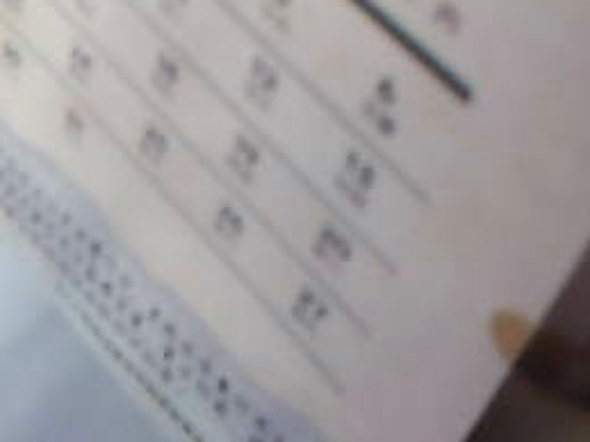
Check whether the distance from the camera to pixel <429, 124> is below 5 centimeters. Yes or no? no
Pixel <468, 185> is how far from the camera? 8.2 centimeters
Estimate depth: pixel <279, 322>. 11.0 centimeters
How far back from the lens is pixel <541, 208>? 7.8 centimeters
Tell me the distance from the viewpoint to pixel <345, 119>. 8.8 centimeters
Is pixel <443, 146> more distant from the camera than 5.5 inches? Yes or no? no
